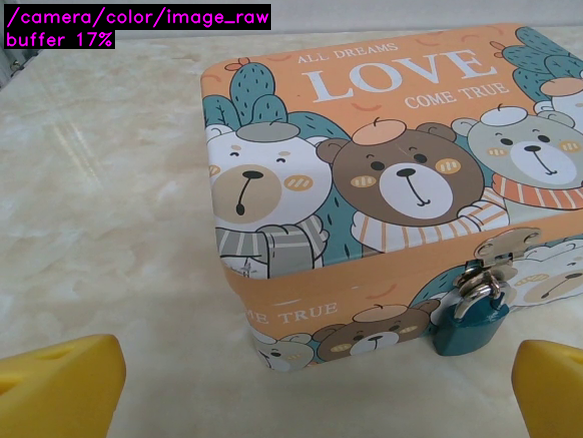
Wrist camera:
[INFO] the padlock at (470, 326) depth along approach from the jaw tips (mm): 45
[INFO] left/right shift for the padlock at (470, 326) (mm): right 57
